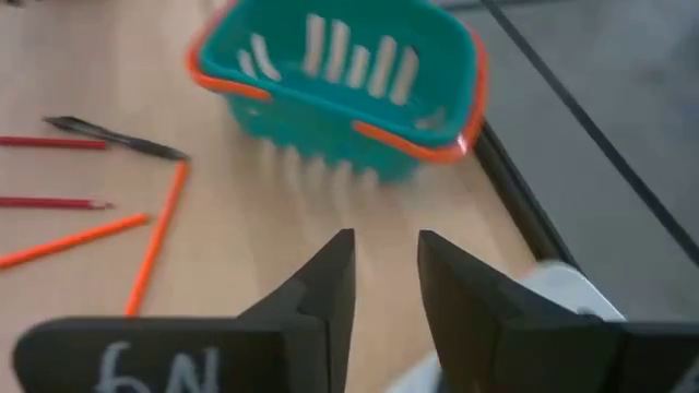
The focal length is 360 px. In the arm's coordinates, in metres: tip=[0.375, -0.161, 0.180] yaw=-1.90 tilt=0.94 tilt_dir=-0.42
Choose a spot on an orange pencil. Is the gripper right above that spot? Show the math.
Orange pencil: pixel (115, 227)
Spot straight below the gripper: (334, 354)
Error right in the picture: about -0.183 m
Error up in the picture: about 0.092 m
Picture right, in the arm's axes = (cos(yaw), sin(yaw)) = (cos(-1.90), sin(-1.90)) = (-0.323, -0.946)
Picture up, in the arm's axes = (-sin(yaw), cos(yaw)) = (0.946, -0.323)
Move = error right * picture right + error up * picture up = -0.183 * (-0.323, -0.946) + 0.092 * (0.946, -0.323) = (0.146, 0.143) m
Target = tip + move = (0.375, -0.161) + (0.146, 0.143) = (0.521, -0.018) m
Length of the move = sqrt(0.146^2 + 0.143^2) = 0.204 m
Lined up (within 0.02 m)? 0.204 >= 0.02, so no
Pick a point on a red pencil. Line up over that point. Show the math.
Red pencil: pixel (71, 205)
Spot straight below the gripper: (334, 354)
Error right in the picture: about -0.225 m
Error up in the picture: about 0.109 m
Picture right, in the arm's axes = (cos(yaw), sin(yaw)) = (cos(-1.90), sin(-1.90)) = (-0.323, -0.946)
Picture up, in the arm's axes = (-sin(yaw), cos(yaw)) = (0.946, -0.323)
Move = error right * picture right + error up * picture up = -0.225 * (-0.323, -0.946) + 0.109 * (0.946, -0.323) = (0.176, 0.178) m
Target = tip + move = (0.375, -0.161) + (0.176, 0.178) = (0.551, 0.017) m
Length of the move = sqrt(0.176^2 + 0.178^2) = 0.250 m
Lined up before the move (within 0.02 m)? 0.250 >= 0.02, so no
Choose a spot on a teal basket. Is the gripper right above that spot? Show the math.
Teal basket: pixel (347, 76)
Spot straight below the gripper: (334, 354)
Error right in the picture: about 0.005 m
Error up in the picture: about 0.284 m
Picture right, in the arm's axes = (cos(yaw), sin(yaw)) = (cos(-1.90), sin(-1.90)) = (-0.323, -0.946)
Picture up, in the arm's axes = (-sin(yaw), cos(yaw)) = (0.946, -0.323)
Move = error right * picture right + error up * picture up = 0.005 * (-0.323, -0.946) + 0.284 * (0.946, -0.323) = (0.267, -0.096) m
Target = tip + move = (0.375, -0.161) + (0.267, -0.096) = (0.642, -0.257) m
Length of the move = sqrt(0.267^2 + (-0.096)^2) = 0.284 m
Lined up (within 0.02 m)? 0.284 >= 0.02, so no
